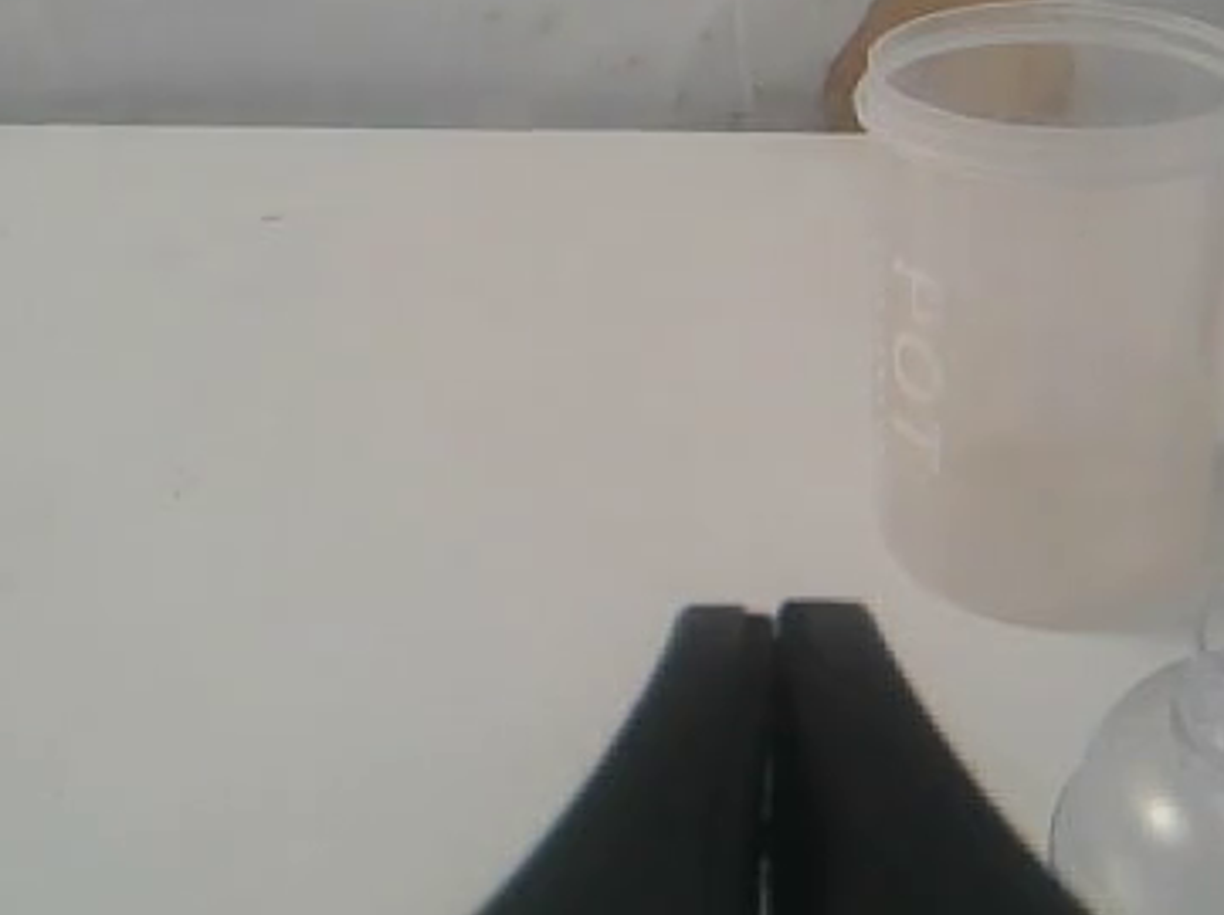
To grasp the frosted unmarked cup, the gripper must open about 8.1 centimetres.
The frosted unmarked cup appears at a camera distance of 35.1 centimetres.
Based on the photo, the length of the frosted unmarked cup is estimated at 15.6 centimetres.
